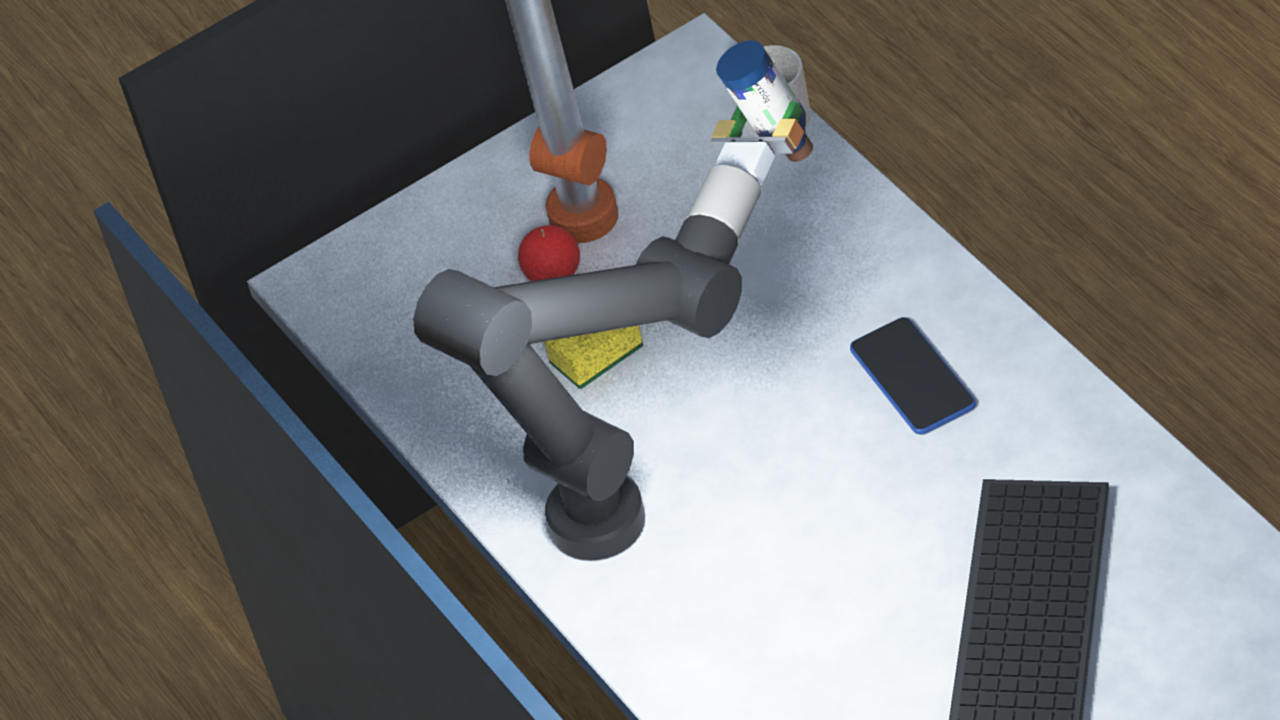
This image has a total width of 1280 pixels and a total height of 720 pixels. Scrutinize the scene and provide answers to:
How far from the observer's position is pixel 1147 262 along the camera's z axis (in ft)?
17.271

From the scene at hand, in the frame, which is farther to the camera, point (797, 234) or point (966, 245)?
point (966, 245)

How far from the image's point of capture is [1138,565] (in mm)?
4030

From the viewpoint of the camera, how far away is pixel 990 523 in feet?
13.367

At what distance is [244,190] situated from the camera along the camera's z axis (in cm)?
465.7

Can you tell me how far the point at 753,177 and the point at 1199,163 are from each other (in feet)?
4.752

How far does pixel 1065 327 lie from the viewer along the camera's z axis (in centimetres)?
521.1

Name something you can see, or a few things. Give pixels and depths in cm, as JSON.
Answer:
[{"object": "phone", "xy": [912, 375], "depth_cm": 423.6}, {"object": "bottle", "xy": [760, 91], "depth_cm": 408.7}]

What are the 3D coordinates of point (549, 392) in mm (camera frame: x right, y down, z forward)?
(-90, 32, 3947)

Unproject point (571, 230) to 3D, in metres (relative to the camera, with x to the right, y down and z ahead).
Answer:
(-0.076, -0.144, 4.437)

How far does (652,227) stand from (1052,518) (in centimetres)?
64.2

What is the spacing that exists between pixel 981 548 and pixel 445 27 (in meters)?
1.036

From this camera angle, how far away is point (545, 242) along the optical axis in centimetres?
437.7

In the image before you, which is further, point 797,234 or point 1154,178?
point 1154,178

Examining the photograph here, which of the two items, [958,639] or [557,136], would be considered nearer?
[958,639]

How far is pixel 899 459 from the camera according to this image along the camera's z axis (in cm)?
417.2

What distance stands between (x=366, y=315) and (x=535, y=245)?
0.212 m

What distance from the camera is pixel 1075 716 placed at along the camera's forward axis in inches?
153.57
